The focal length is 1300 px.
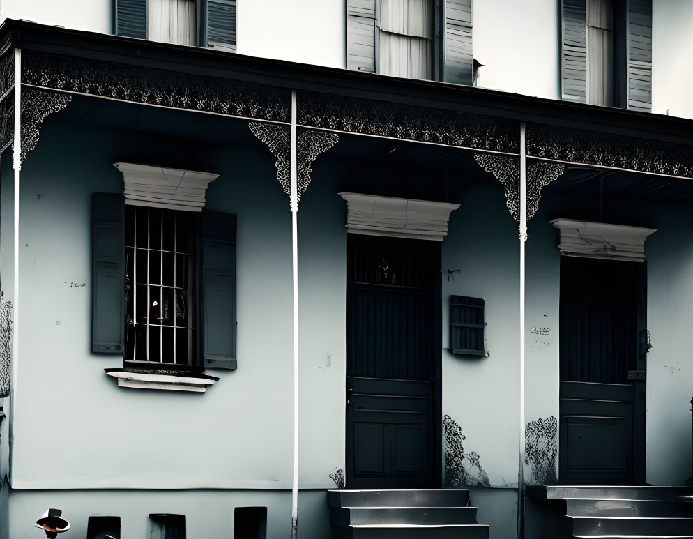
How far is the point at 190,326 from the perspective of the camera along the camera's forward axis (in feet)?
46.2

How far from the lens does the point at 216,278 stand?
1404 centimetres

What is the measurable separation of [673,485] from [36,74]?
939 cm

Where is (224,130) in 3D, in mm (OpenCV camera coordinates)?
(-1302, -1485, 13897)

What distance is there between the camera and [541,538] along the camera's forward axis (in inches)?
594

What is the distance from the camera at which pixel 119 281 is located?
1347cm

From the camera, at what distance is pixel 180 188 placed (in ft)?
45.7

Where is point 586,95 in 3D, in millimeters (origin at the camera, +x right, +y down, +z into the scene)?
(3114, -2260, 16845)

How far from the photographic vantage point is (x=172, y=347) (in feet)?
45.7

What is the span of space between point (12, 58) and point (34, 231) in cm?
188

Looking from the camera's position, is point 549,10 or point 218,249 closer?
point 218,249

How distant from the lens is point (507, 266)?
1590 cm

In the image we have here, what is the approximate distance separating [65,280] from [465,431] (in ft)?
16.6

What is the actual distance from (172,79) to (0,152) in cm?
182

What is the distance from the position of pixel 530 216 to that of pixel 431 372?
2.31 metres

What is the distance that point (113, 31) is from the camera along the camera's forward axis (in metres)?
13.8

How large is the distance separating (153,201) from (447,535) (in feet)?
15.5

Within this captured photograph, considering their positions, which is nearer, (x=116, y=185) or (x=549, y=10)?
(x=116, y=185)

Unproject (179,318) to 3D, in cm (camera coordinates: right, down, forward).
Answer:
(-180, 53, 1406)

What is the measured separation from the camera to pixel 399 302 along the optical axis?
15436 mm
